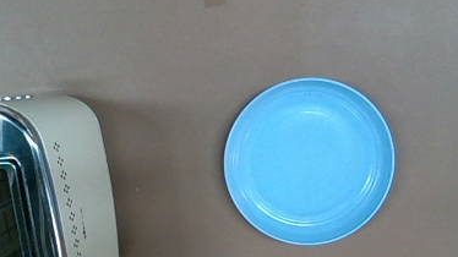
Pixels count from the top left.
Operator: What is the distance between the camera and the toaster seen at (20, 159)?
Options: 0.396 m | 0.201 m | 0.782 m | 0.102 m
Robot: 0.396 m
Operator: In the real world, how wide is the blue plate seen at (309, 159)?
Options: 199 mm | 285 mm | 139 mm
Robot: 199 mm
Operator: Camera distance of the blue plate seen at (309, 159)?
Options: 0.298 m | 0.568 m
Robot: 0.568 m
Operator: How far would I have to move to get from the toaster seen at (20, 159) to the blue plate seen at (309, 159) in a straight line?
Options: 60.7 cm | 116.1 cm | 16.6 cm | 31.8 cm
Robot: 31.8 cm
